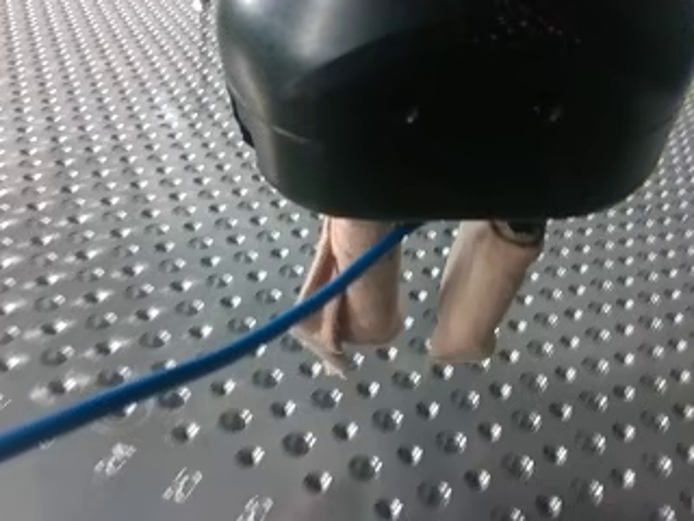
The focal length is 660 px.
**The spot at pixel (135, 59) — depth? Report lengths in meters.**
Roughly 0.471 m

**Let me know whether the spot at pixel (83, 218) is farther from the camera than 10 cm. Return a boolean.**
True

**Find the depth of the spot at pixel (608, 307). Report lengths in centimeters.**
Roughly 26.5 cm

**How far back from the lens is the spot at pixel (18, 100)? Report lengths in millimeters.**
Roughly 378 mm

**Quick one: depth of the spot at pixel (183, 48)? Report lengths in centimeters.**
Roughly 50.8 cm

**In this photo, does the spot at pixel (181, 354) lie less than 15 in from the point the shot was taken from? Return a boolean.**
True

